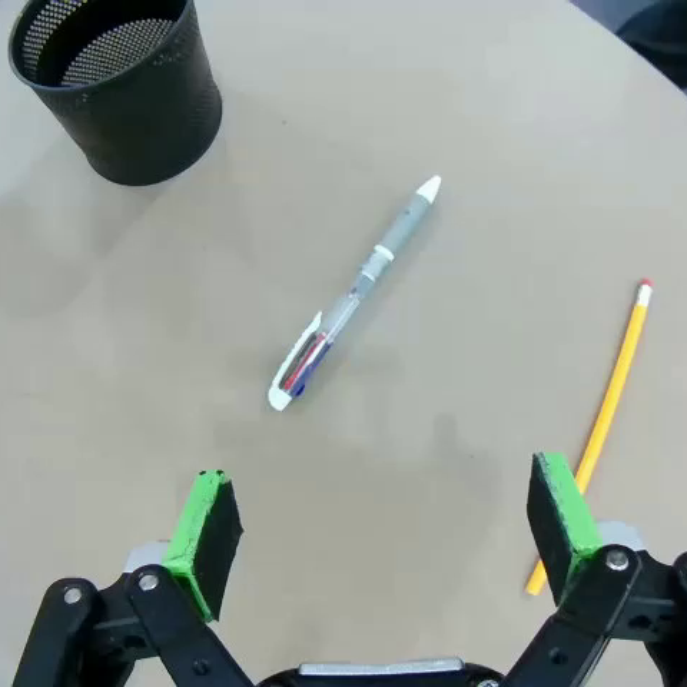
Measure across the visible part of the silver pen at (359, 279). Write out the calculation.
Real size ≈ 13.9 cm
Edge pixels: (272, 405), (432, 177)
Apparent size = √((432 - 272)² + (405 - 177)²) = 279 px
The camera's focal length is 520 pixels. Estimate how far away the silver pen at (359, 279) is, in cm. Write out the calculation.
Depth = focal length · real size / apparent size = 520 · 13.9 / 279 = 25.9 cm
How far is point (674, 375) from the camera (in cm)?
27.7
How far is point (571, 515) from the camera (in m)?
0.11
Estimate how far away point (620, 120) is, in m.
0.29
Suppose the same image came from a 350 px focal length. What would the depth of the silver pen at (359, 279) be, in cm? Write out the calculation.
Depth = focal length · real size / apparent size = 350 · 13.9 / 279 = 17.4 cm
